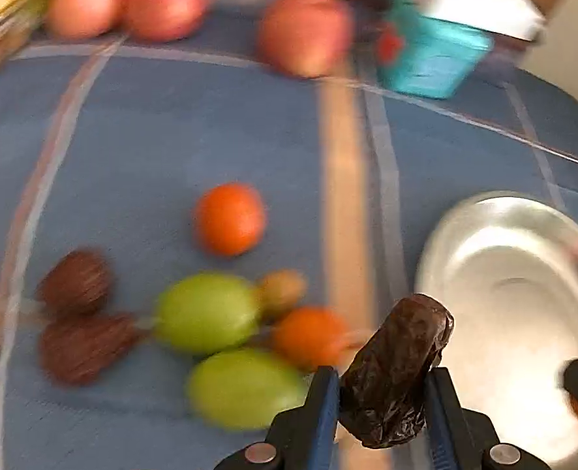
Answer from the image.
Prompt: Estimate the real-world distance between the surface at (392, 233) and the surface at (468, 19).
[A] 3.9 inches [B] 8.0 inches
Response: B

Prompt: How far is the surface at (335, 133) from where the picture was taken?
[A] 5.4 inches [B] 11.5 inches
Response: B

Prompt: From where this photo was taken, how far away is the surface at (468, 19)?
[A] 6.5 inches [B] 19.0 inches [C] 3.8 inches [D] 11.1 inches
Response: D

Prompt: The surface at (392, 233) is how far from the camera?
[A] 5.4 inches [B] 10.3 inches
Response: B

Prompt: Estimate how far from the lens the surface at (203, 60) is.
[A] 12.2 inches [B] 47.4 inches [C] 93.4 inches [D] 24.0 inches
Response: A

